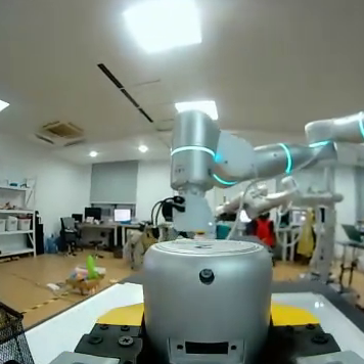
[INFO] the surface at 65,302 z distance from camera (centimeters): 187.9
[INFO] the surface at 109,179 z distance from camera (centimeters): 543.2
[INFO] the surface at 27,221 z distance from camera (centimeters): 383.9
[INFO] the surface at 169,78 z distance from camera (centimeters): 250.5
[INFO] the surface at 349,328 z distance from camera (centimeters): 24.1
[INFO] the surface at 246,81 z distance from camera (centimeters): 244.9
